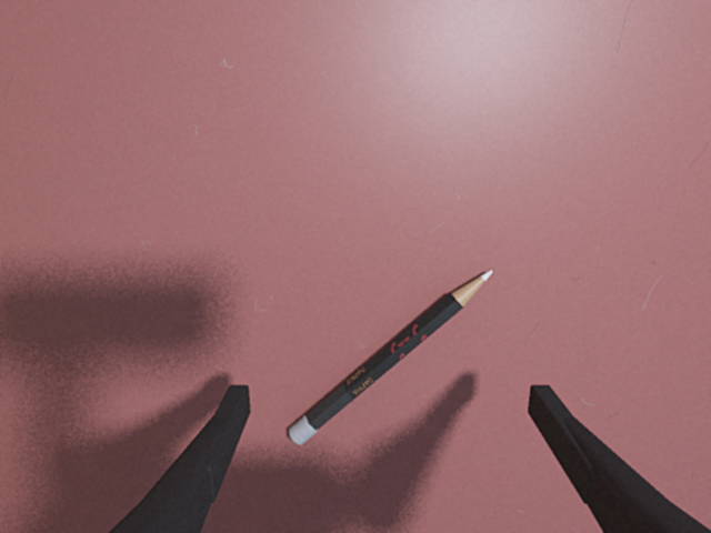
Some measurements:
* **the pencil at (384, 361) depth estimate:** 0.166 metres
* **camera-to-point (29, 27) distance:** 0.138 metres
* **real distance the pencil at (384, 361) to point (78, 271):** 0.114 metres
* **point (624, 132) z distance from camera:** 0.155 metres
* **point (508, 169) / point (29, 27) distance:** 0.160 metres
